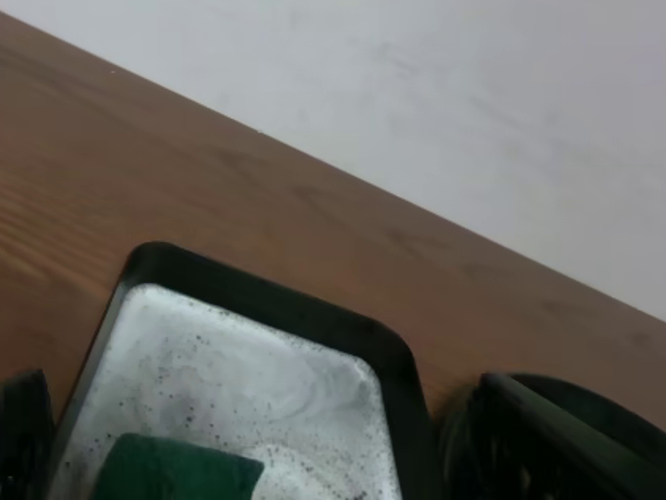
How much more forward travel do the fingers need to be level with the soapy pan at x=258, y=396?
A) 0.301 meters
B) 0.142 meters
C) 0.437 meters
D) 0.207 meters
B

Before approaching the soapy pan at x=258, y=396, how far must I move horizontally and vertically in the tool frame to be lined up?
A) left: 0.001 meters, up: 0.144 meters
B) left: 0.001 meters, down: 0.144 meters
B

